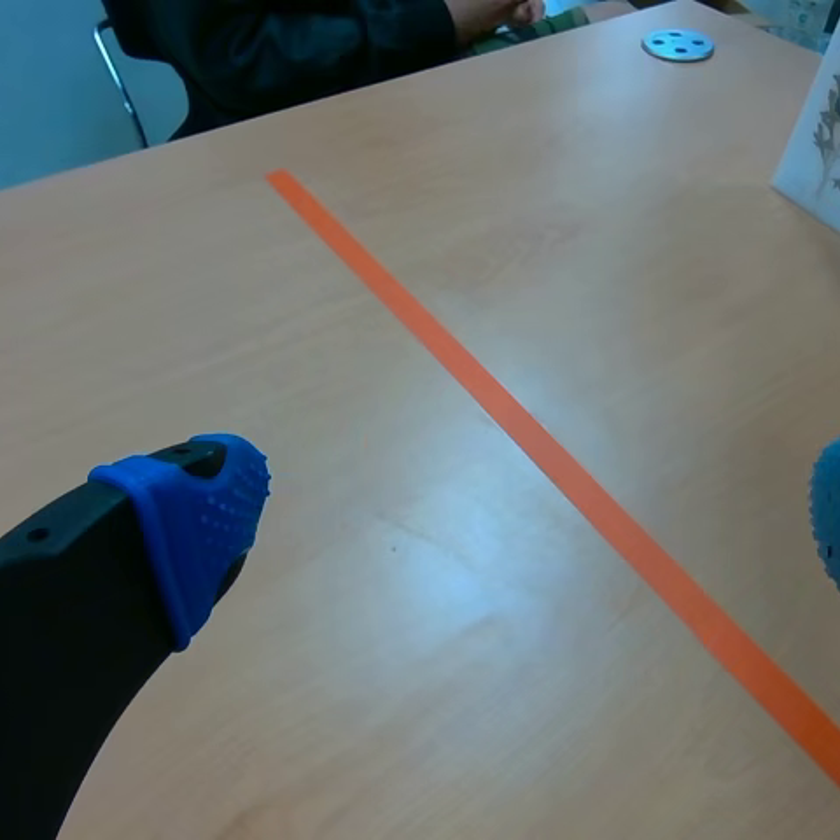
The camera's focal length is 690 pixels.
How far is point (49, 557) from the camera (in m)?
0.072
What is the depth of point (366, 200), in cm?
51.2
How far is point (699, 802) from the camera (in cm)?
26.9
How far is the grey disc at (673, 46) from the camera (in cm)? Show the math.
Physical size: about 7.3 cm
Edge pixels: (643, 46), (713, 46)
Apparent size = 713 - 643 = 70 px
Distance from the camera = focal length * physical size / apparent size = 690 * 7.3 / 70 = 72.0 cm
